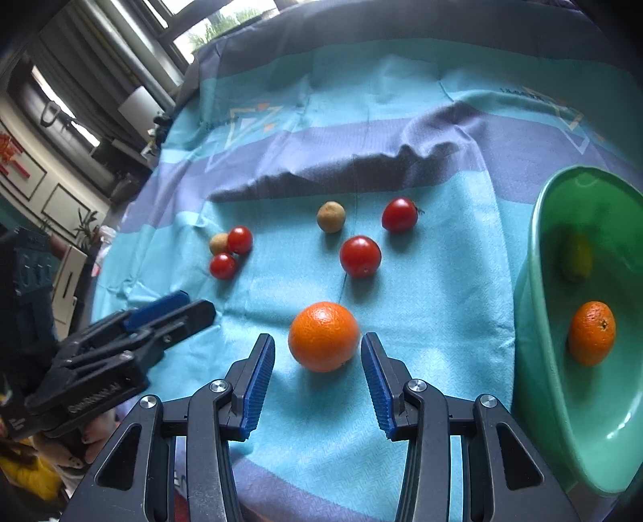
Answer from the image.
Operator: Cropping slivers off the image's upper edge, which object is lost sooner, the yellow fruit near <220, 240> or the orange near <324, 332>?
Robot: The yellow fruit.
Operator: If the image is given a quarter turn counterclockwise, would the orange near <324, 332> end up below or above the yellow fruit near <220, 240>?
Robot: Above.
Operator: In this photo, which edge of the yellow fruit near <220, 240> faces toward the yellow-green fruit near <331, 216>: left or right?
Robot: Right.
